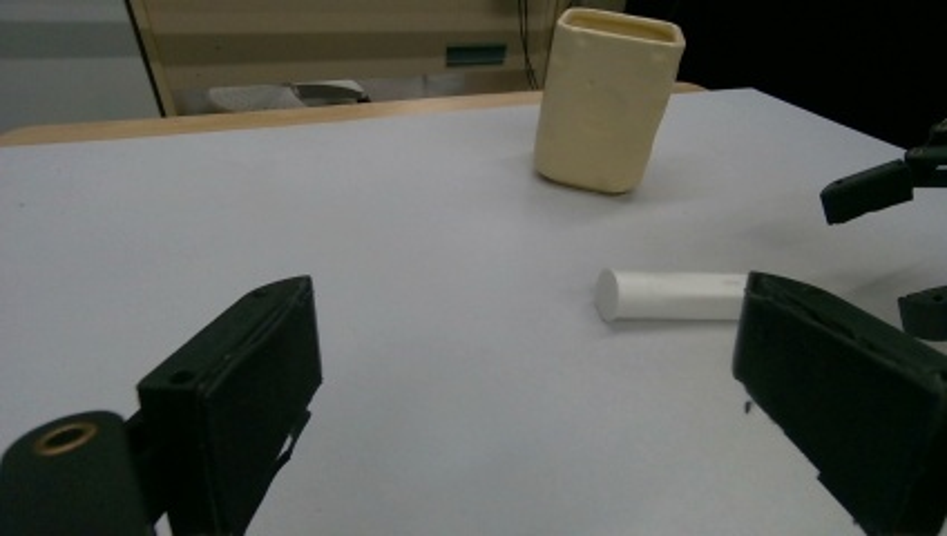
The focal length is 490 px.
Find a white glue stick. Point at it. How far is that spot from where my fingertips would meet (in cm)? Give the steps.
Where the fingertips would meet: at (515, 299), depth ≈ 11.4 cm
White glue stick: at (635, 295), depth ≈ 24.0 cm
Ahead = object depth − fingertip depth = 24.0 − 11.4 = 12.6 cm
Right of the fingertips ≈ 7.0 cm
Down from the fingertips ≈ 0.6 cm
Straight-line distance = √(ahead² + right² + down²) = √(12.6² + 7.0² + 0.6²) = 14.4 cm
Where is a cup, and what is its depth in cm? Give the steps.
Pixel: (617, 52)
Edges: (545, 89), (661, 112)
Size in the image = √((661 − 545)² + (112 − 89)²) = 118 px
True size ≈ 7.8 cm
Depth = focal length × true size / size in the image = 490 × 7.8 / 118 = 32.4 cm
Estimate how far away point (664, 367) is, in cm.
23.0
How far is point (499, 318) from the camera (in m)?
0.247
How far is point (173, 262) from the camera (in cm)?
25.8
